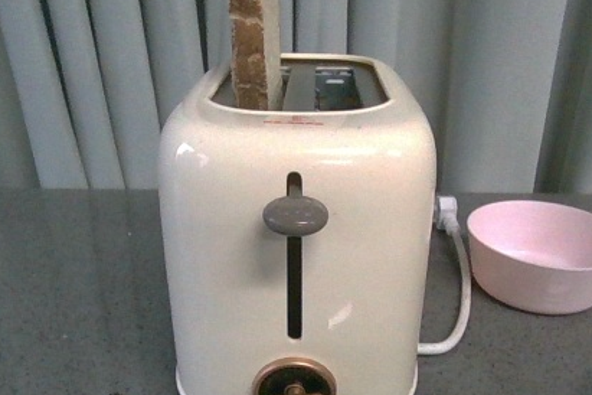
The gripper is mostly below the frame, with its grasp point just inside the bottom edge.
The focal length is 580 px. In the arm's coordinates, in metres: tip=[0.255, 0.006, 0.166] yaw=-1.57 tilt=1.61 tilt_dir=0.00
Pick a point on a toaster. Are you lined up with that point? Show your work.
Toaster: at (296, 208)
Going straight down, the gripper lands: below the image
Gap right in the image ~ -0.014 m
Gap up in the image ~ 0.117 m
Image right, in the arm's axes = (cos(yaw), sin(yaw)) = (cos(-1.57), sin(-1.57)) = (0.001, -1.000)
Image up, in the arm's axes = (-sin(yaw), cos(yaw)) = (1.000, 0.001)
Move = gap right * image right + gap up * image up = -0.014 * (0.001, -1.000) + 0.117 * (1.000, 0.001) = (0.117, 0.014) m
Goal = tip + move = (0.255, 0.006) + (0.117, 0.014) = (0.372, 0.020) m
Length of the move = sqrt(0.117**2 + 0.014**2) = 0.118 m
Lined up (within 0.02 m)? 0.118 >= 0.02, so no
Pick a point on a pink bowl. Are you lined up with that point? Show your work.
Pink bowl: at (566, 251)
Going straight down, the gripper lands: below the image
Gap right in the image ~ 0.207 m
Gap up in the image ~ 0.343 m
Image right, in the arm's axes = (cos(yaw), sin(yaw)) = (cos(-1.57), sin(-1.57)) = (0.001, -1.000)
Image up, in the arm's axes = (-sin(yaw), cos(yaw)) = (1.000, 0.001)
Move = gap right * image right + gap up * image up = 0.207 * (0.001, -1.000) + 0.343 * (1.000, 0.001) = (0.343, -0.207) m
Goal = tip + move = (0.255, 0.006) + (0.343, -0.207) = (0.598, -0.201) m
Length of the move = sqrt(0.343**2 + (-0.207)**2) = 0.401 m
Lined up (within 0.02 m)? 0.401 >= 0.02, so no
